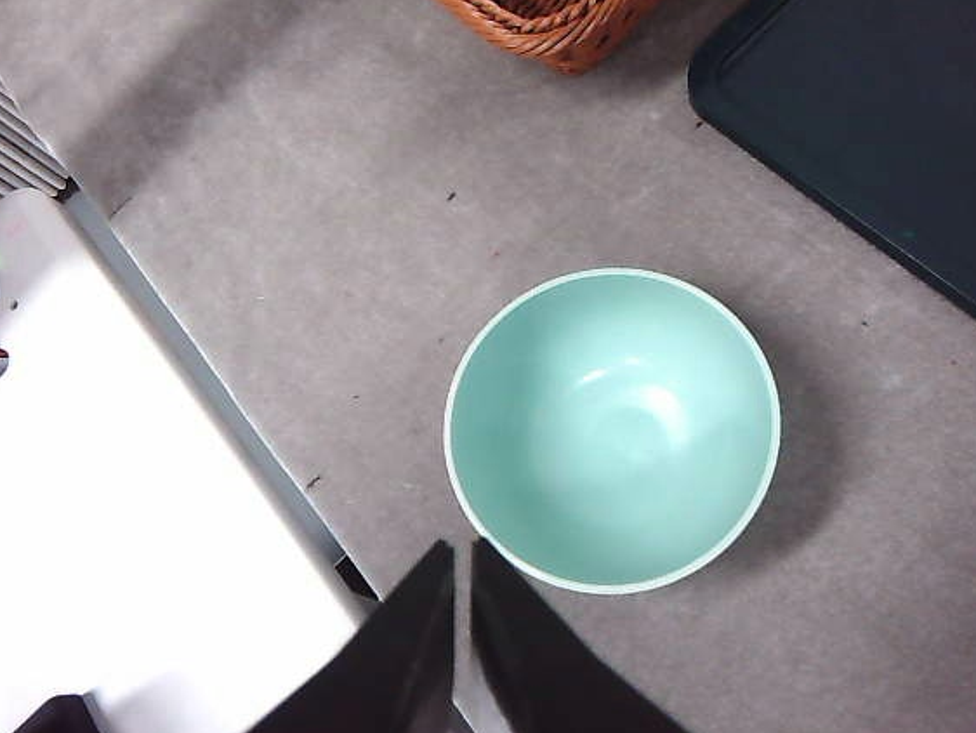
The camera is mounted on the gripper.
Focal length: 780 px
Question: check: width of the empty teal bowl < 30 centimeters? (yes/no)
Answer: Yes

